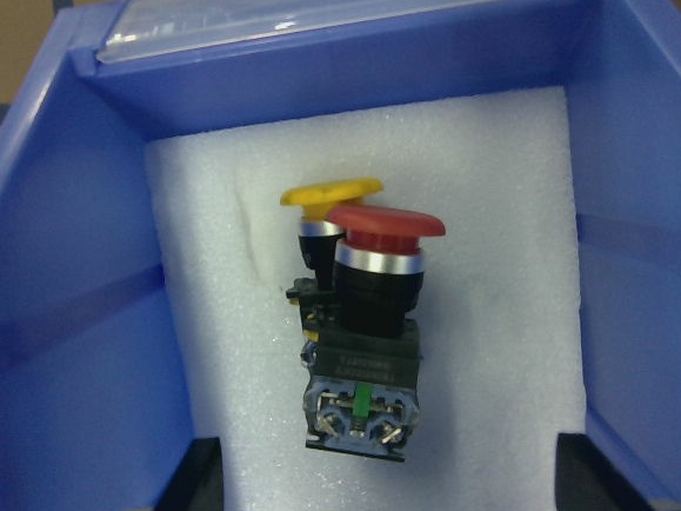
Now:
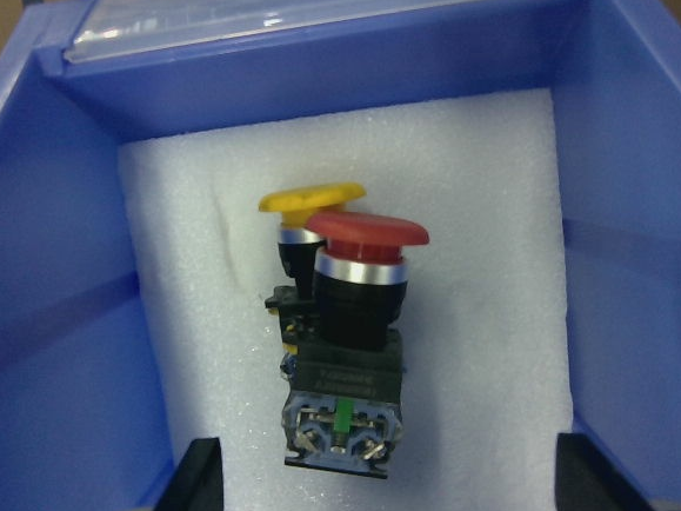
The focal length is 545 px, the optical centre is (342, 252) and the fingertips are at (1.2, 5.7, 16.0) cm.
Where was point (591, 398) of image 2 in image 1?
[604, 389]
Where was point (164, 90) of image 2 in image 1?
[189, 89]
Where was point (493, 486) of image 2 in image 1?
[507, 476]
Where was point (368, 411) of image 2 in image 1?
[386, 396]
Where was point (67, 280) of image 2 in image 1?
[98, 271]
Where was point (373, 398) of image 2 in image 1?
[390, 383]
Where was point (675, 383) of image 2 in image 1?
out of view
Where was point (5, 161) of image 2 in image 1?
[41, 159]
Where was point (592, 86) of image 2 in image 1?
[605, 84]
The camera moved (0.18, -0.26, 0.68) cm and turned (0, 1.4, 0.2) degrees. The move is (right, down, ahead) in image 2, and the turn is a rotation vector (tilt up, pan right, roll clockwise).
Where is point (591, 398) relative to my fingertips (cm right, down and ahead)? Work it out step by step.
Same point in image 1: (604, 389)
Lens distortion: small
Corrected for the turn = (604, 389) rotated by (0, -1.4, -0.2) degrees = (588, 387)
Shift in y = 387 - 398 = -11 px
Pixels from centre = 387 - 252 = 135 px
Depth = (focal length * move down - pixels from centre * move ahead) / shift = (545 * (-0.26) - 135 * 0.68) / (-11) = (-141.7 - 91.8) / (-11) = -233.5 / (-11) = 21.2 cm
Right of the camera = (x - centre x) * depth / focal length = (591 - 342) * 21.2 / 545 = 9.7 cm
Down from the camera = (y - centre y) * depth / focal length = (398 - 252) * 21.2 / 545 = 5.7 cm
Offset = (right, down, depth) - fingertips = (9.7, 5.7, 21.2) - (1.2, 5.7, 16.0) = (8.5, 0.0, 5.2) cm
If I closed now, would that point be between the fingertips? no
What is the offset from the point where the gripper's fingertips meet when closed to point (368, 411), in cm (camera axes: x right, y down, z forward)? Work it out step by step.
Same point in image 1: (386, 396)
Lens distortion: small
Corrected for the turn = (386, 396) rotated by (0, -1.4, -0.2) degrees = (373, 396)
Shift in y = 396 - 411 = -15 px
Pixels from centre = 396 - 252 = 144 px
Depth = (focal length * move down - pixels from centre * move ahead) / shift = (545 * (-0.26) - 144 * 0.68) / (-15) = (-141.7 - 97.92) / (-15) = -239.62 / (-15) = 16.0 cm
Right of the camera = (x - centre x) * depth / focal length = (368 - 342) * 16.0 / 545 = 0.8 cm
Down from the camera = (y - centre y) * depth / focal length = (411 - 252) * 16.0 / 545 = 4.7 cm
Offset = (right, down, depth) - fingertips = (0.8, 4.7, 16.0) - (1.2, 5.7, 16.0) = (-0.4, -1.0, 0.0) cm
If I closed now, would that point be between the fingertips? maybe
